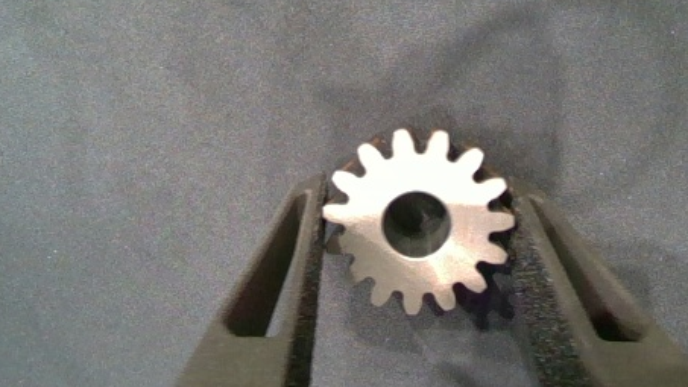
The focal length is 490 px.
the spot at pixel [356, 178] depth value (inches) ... 4.3
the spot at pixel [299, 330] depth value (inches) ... 3.2
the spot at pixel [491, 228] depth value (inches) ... 4.3
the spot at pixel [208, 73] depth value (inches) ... 5.2
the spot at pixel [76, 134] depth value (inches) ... 5.5
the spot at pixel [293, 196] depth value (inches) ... 4.5
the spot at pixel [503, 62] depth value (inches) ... 4.7
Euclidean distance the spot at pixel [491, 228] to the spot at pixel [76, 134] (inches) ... 4.4
